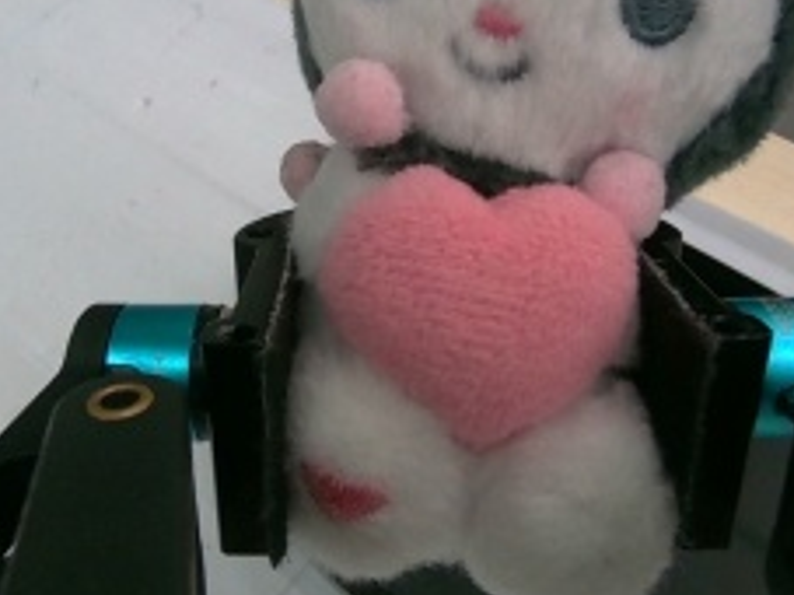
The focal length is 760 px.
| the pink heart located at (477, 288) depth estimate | 74 mm |
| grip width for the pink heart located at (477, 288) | 29 mm |
